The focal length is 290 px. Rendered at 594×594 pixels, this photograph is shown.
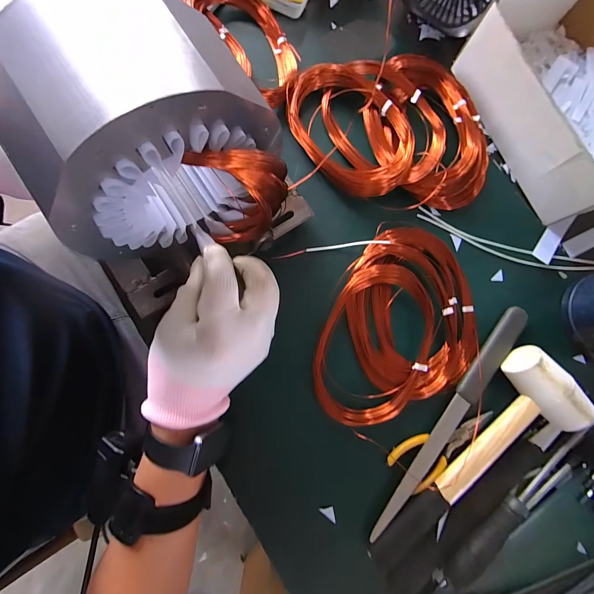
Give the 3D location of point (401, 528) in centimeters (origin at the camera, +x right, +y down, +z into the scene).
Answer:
(9.9, 21.9, 27.6)

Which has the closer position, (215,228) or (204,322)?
(204,322)

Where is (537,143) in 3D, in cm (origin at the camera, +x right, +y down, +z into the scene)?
(27.1, -17.3, 32.9)

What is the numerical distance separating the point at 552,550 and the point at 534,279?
28.8 cm

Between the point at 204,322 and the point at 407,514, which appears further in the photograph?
the point at 407,514

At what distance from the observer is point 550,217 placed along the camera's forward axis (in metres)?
0.348

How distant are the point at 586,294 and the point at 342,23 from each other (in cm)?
44.6

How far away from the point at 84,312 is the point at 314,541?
1.240 feet

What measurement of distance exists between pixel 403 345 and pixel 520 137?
0.283m

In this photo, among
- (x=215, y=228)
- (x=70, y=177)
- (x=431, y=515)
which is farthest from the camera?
(x=431, y=515)

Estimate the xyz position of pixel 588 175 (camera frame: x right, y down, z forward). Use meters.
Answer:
(0.297, -0.124, 0.297)

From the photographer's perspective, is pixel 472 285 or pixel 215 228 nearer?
pixel 215 228

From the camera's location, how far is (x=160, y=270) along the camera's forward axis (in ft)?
0.923

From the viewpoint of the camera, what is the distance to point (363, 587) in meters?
0.265

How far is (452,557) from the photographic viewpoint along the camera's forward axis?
271mm

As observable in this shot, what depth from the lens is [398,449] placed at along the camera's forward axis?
294mm

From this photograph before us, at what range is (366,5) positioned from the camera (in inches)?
15.48

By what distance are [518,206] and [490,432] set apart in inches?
10.64

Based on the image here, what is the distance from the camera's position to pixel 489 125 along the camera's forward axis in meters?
0.371

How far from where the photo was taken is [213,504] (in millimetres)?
1015

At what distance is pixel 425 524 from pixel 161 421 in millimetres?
259

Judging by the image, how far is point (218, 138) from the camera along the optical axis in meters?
0.165

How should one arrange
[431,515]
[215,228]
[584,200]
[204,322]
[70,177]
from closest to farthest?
[70,177], [204,322], [215,228], [431,515], [584,200]
